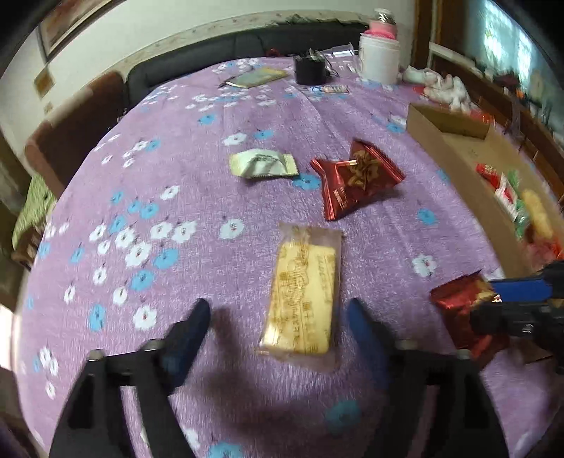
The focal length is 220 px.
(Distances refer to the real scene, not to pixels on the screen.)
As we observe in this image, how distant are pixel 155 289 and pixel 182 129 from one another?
0.23 meters

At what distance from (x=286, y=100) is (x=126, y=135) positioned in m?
0.28

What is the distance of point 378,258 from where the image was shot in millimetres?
133

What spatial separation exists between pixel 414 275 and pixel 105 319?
0.752 ft

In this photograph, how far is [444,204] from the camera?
0.15 metres

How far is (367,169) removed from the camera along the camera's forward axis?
0.459 ft

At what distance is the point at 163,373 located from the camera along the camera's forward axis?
61 millimetres

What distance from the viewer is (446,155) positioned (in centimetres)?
15.7

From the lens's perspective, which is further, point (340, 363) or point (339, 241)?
point (339, 241)

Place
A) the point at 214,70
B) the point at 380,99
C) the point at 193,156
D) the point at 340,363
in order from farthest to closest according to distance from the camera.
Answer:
1. the point at 214,70
2. the point at 380,99
3. the point at 193,156
4. the point at 340,363

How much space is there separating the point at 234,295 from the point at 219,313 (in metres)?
0.01

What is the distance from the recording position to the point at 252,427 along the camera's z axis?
8.4 centimetres

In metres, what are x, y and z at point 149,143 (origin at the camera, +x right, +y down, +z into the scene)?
(-0.184, -0.142, 0.246)

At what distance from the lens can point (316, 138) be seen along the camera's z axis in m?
0.21

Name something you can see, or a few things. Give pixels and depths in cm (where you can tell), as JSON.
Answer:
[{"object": "pale green packet", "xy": [264, 164], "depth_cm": 16.8}, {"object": "black cup", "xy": [310, 69], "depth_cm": 27.9}, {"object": "yellow biscuit packet", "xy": [303, 292], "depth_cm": 11.7}, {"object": "purple flowered tablecloth", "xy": [183, 169], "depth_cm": 20.1}, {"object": "white jar", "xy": [379, 56]}, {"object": "notebook", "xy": [259, 76], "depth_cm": 34.2}]

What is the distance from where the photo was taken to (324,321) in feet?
0.35

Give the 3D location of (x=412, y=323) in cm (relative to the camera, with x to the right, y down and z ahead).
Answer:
(8.2, 4.9, 10.7)

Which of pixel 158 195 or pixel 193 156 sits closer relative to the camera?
pixel 158 195
